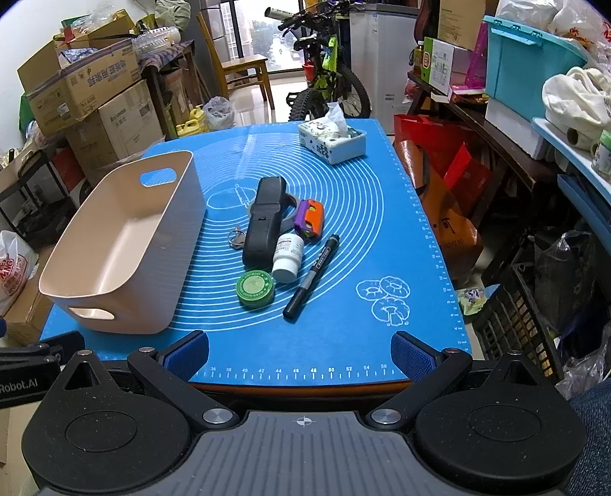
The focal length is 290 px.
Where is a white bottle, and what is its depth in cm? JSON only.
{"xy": [288, 258], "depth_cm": 36.8}
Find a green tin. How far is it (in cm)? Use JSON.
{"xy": [255, 287], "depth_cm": 36.0}
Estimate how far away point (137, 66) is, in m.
0.90
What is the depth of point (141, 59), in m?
0.91
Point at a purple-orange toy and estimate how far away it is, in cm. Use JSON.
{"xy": [309, 218], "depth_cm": 42.5}
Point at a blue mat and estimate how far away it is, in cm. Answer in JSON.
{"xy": [363, 214], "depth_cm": 45.8}
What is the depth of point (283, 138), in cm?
65.5
